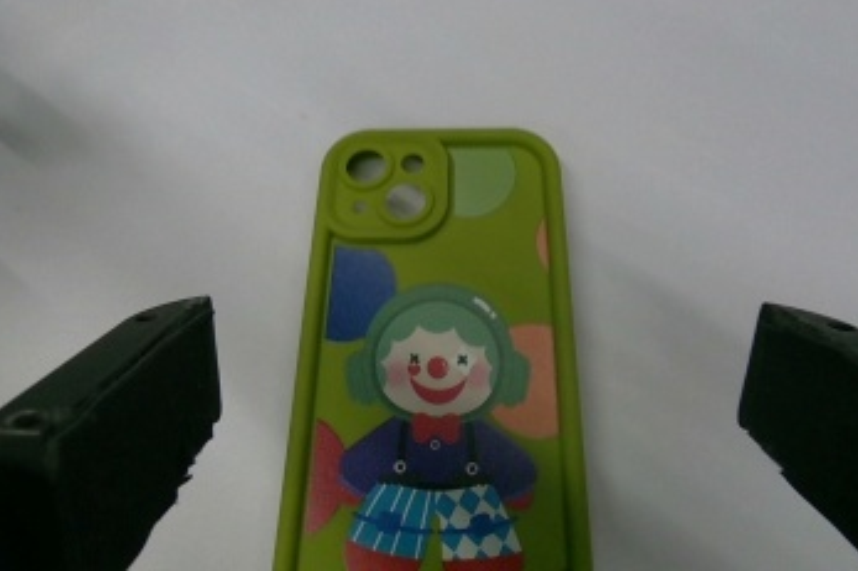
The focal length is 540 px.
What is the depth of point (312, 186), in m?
0.185
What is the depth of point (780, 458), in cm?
8.3
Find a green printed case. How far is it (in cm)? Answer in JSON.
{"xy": [433, 483], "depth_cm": 13.3}
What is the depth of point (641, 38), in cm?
20.0
